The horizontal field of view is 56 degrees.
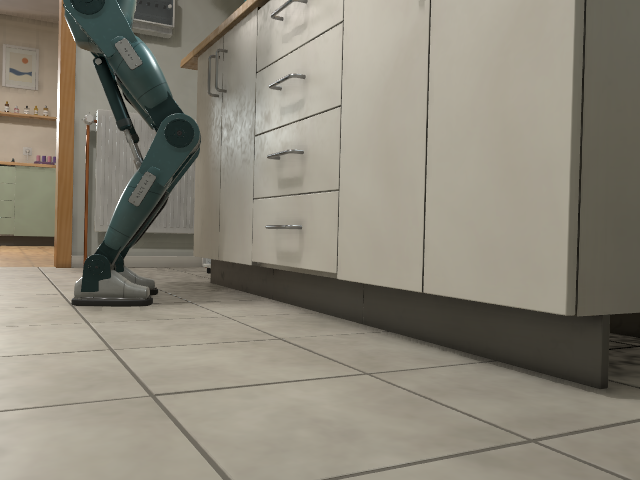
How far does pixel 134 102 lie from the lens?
5.905 ft

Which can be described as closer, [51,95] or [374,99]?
[374,99]

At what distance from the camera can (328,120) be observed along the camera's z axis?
4.421 feet

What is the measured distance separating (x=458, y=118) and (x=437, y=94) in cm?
7.3

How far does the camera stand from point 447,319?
3.555ft

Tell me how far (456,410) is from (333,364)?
0.861ft

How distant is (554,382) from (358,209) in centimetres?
52.9

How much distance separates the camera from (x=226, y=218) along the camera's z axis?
6.384 ft

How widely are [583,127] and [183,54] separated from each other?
278.0 cm

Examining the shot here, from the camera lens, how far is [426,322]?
1137mm

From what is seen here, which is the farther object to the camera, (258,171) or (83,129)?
(83,129)

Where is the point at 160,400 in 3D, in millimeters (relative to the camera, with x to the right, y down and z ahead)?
(-186, 187, 704)

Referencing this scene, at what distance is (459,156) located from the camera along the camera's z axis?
0.960 meters

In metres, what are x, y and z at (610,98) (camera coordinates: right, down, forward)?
(0.386, -0.188, 0.803)

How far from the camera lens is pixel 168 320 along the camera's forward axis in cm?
132.2

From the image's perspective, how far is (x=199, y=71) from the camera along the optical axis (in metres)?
2.243

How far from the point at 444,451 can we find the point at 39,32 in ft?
23.126

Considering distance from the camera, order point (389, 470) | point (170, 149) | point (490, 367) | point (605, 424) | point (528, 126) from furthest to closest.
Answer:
point (170, 149) > point (490, 367) > point (528, 126) > point (605, 424) > point (389, 470)

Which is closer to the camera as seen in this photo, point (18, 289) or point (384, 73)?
point (384, 73)

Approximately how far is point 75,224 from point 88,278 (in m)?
1.582

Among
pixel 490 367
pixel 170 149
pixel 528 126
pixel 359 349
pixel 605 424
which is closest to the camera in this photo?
pixel 605 424

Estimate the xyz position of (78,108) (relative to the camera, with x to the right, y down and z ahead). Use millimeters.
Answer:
(-1188, -647, 2969)

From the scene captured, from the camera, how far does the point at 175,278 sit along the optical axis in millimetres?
2475
